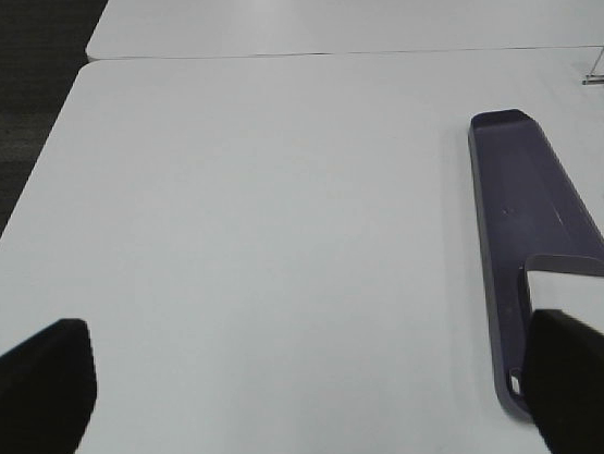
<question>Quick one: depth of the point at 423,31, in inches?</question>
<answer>27.4 inches</answer>
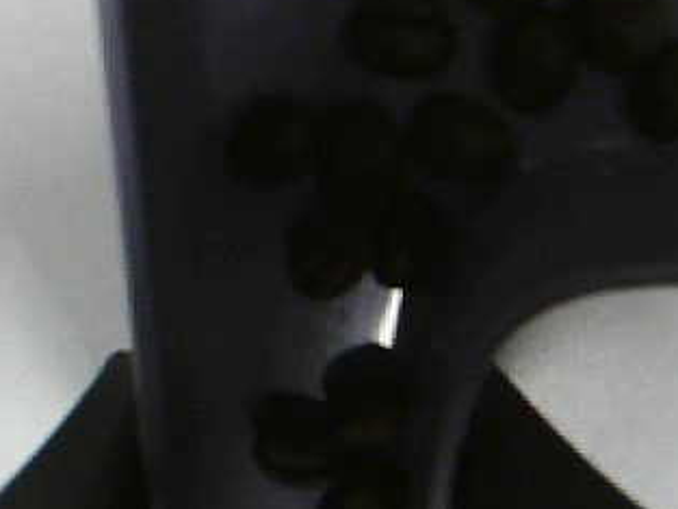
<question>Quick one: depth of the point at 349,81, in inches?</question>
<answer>4.5 inches</answer>
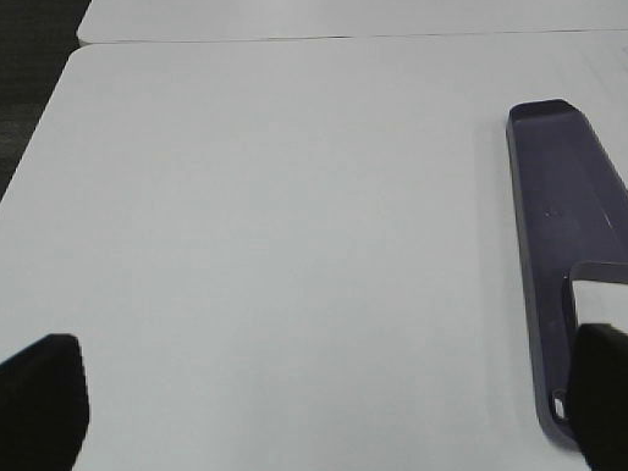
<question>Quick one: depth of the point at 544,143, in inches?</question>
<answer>21.4 inches</answer>
